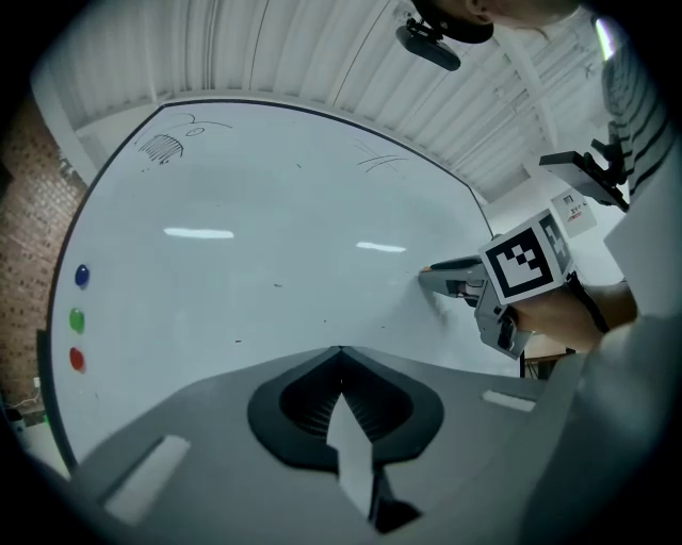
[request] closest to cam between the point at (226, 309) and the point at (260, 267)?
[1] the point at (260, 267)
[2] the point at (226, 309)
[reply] 2
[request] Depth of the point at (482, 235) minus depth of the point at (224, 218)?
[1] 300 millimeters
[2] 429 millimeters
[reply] 1
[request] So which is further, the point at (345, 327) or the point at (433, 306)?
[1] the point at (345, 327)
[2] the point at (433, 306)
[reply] 2
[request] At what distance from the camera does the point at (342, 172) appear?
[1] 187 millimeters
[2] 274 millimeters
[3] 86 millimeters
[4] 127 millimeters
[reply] 2
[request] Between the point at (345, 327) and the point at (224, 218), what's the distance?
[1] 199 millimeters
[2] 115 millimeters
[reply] 1
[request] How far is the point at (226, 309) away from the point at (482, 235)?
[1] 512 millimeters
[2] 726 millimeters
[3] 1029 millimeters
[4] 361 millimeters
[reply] 2
